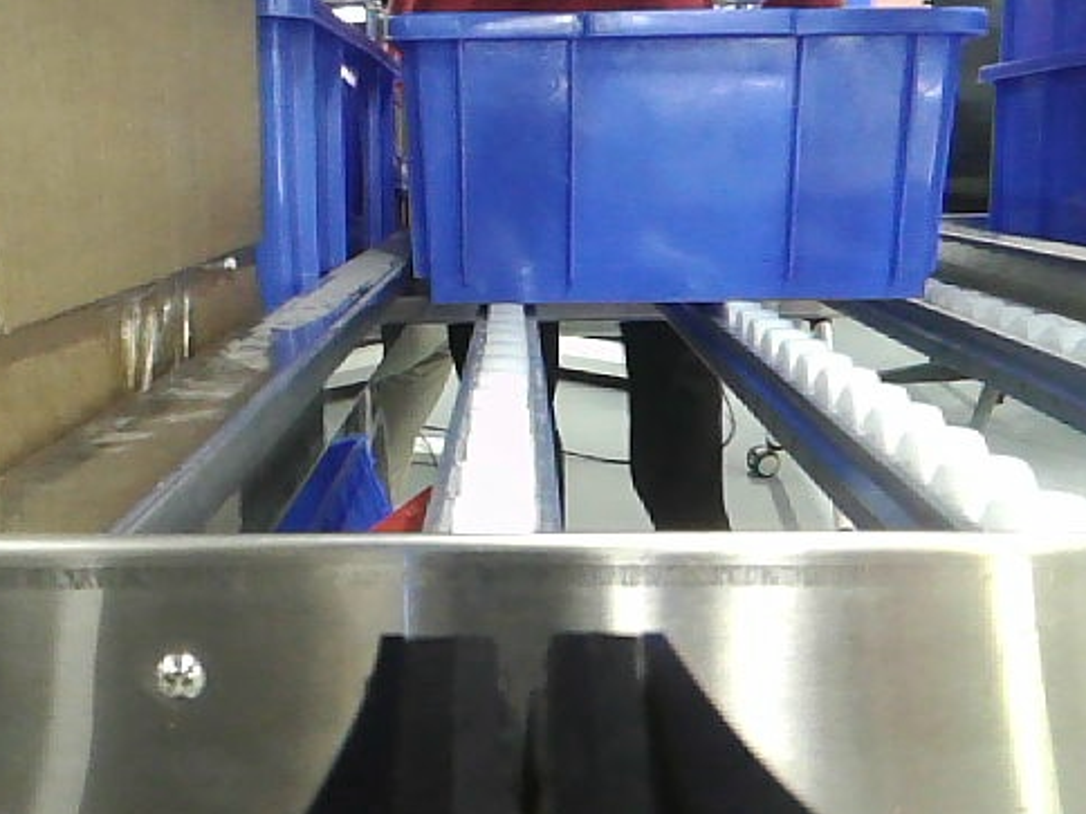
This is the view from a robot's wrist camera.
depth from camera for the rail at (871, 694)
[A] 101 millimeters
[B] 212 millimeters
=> B
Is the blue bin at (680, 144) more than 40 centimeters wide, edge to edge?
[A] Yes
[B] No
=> B
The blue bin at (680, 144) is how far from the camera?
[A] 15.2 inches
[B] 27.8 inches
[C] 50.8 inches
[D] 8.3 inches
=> B
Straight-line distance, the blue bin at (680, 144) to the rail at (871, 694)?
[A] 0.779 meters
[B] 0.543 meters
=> B
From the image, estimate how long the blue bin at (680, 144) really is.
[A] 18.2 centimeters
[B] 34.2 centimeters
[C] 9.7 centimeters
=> B
